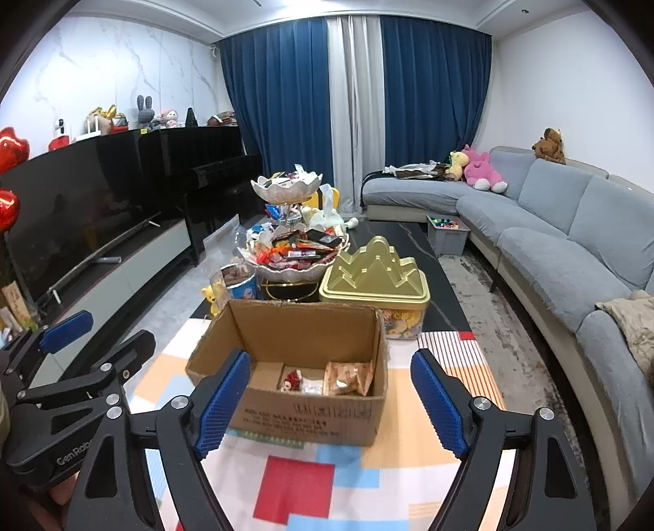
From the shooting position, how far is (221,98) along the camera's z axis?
2.186 metres

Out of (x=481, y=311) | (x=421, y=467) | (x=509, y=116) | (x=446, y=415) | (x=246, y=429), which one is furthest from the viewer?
(x=509, y=116)

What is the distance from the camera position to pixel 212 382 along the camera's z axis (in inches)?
3.39

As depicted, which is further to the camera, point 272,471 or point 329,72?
point 329,72

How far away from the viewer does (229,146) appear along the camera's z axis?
228.2 centimetres

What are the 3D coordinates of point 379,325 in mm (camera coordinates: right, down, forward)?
(64, 58, 325)

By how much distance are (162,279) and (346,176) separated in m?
2.012

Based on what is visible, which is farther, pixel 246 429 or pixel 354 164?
pixel 354 164

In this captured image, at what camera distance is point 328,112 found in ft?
7.073

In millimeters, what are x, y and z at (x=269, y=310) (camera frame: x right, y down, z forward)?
(-93, 44, 369)

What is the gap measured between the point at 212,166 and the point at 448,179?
203.7 centimetres

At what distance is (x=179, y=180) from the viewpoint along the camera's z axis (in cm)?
145.6

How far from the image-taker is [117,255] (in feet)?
3.590

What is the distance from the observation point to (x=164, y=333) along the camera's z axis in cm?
111.4

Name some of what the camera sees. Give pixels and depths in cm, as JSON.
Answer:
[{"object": "two-tier bowl stand", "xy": [294, 253], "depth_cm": 58.5}, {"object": "gold mountain-shaped tin", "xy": [375, 270], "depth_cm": 44.2}, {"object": "open cardboard box", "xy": [311, 412], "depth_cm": 24.7}]

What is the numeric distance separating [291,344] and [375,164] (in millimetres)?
2508

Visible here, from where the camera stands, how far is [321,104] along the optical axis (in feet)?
6.953

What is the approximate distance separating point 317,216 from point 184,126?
1.791 metres
